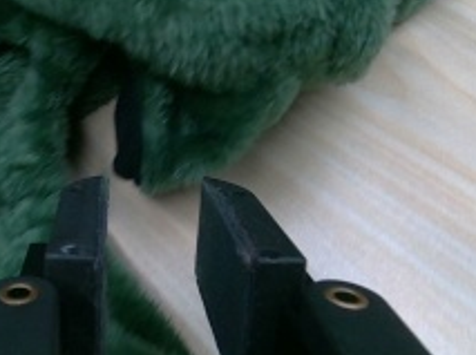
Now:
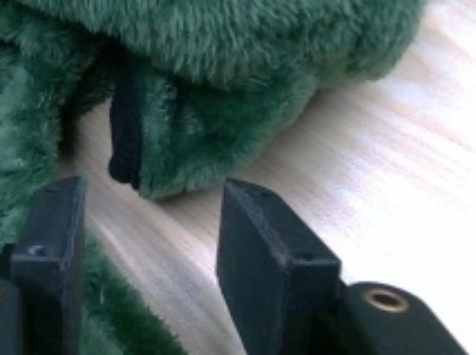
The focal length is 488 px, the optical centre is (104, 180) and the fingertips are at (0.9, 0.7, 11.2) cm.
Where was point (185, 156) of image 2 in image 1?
[181, 155]
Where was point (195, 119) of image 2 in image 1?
[190, 120]
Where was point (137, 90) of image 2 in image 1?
[137, 95]
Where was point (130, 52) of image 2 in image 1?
[130, 57]
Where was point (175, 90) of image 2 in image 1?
[171, 95]
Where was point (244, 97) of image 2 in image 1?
[234, 98]
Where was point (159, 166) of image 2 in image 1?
[158, 164]
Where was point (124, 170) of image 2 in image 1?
[127, 168]
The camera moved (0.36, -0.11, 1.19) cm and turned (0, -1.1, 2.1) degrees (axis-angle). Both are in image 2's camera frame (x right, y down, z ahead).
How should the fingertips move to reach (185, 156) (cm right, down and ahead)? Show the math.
In image 1: (181, 155)
Lens distortion: small
With the camera's turn undone = (181, 155) rotated by (0, 1.1, -2.1) degrees = (190, 152)
Parallax in x = 190 - 185 = 5 px, too small to triangulate
Depth ≈ 12.7 cm
Right of the camera = (x - centre x) * depth / focal length = (185 - 104) * 12.7 / 488 = 2.1 cm
Down from the camera = (y - centre y) * depth / focal length = (156 - 180) * 12.7 / 488 = -0.6 cm
Offset = (right, down, depth) - fingertips = (2.1, -0.6, 12.7) - (0.9, 0.7, 11.2) = (1.2, -1.3, 1.5) cm
If I closed now, would that point be between the fingertips? no
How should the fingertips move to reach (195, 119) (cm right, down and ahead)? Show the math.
In image 1: (190, 120)
Lens distortion: small
With the camera's turn undone = (190, 120) rotated by (0, 1.1, -2.1) degrees = (197, 116)
Parallax in y = 116 - 119 = -3 px, too small to triangulate
Depth ≈ 12.6 cm
Right of the camera = (x - centre x) * depth / focal length = (195 - 104) * 12.6 / 488 = 2.3 cm
Down from the camera = (y - centre y) * depth / focal length = (119 - 180) * 12.6 / 488 = -1.6 cm
Offset = (right, down, depth) - fingertips = (2.3, -1.6, 12.6) - (0.9, 0.7, 11.2) = (1.4, -2.3, 1.4) cm
If I closed now, would that point be between the fingertips? no
